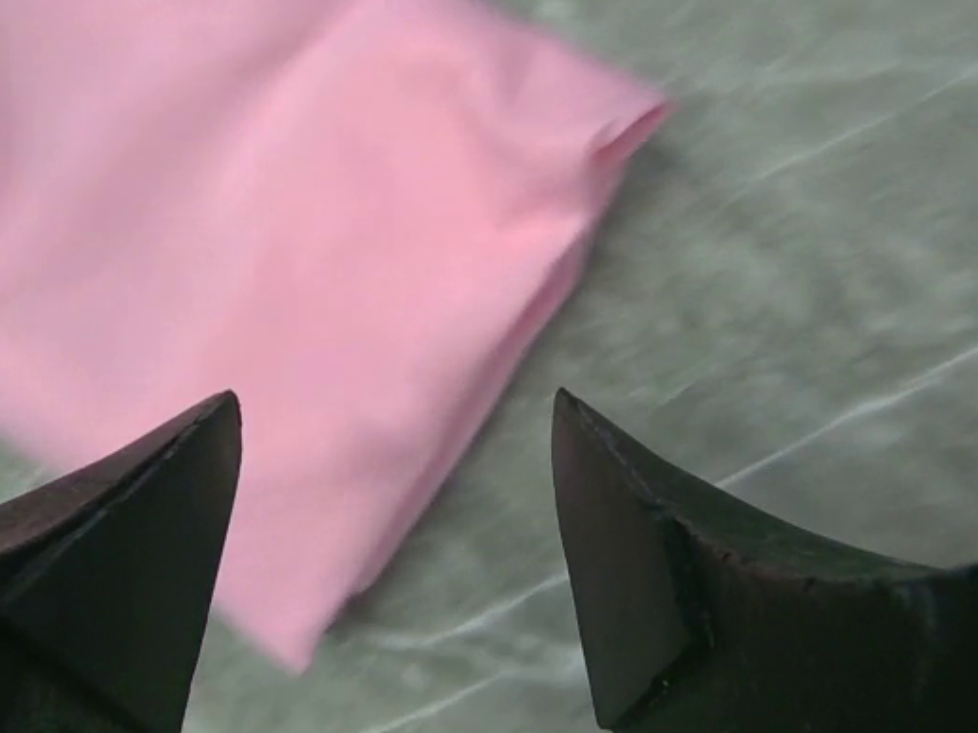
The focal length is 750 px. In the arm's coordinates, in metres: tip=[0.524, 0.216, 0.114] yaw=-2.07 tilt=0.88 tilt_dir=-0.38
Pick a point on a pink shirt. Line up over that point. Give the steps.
Pink shirt: pixel (216, 229)
Where the gripper would land: (434, 382)
Offset right in the image ~ -0.075 m
Offset up in the image ~ 0.047 m
Image right, in the arm's axes = (cos(yaw), sin(yaw)) = (cos(-2.07), sin(-2.07)) = (-0.479, -0.878)
Image up, in the arm's axes = (-sin(yaw), cos(yaw)) = (0.878, -0.479)
Move = offset right * image right + offset up * image up = -0.075 * (-0.479, -0.878) + 0.047 * (0.878, -0.479) = (0.077, 0.043) m
Goal = tip + move = (0.524, 0.216) + (0.077, 0.043) = (0.601, 0.259) m
Distance to move = sqrt(0.077**2 + 0.043**2) = 0.088 m
Lined up before the move (within 0.02 m)? 0.088 >= 0.02, so no
